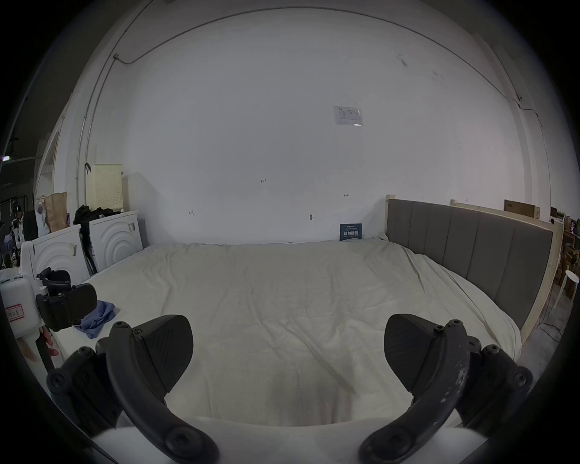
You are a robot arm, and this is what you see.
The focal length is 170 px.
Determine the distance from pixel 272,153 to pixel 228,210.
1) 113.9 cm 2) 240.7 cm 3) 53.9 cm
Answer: 3)
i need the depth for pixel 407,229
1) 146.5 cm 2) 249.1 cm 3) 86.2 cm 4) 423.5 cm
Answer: 3)
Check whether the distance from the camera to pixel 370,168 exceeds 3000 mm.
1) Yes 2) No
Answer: 2)
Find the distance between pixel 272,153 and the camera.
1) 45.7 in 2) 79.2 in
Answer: 1)
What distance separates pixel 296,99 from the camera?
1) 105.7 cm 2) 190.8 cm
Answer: 1)
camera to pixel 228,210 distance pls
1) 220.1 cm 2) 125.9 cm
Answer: 2)
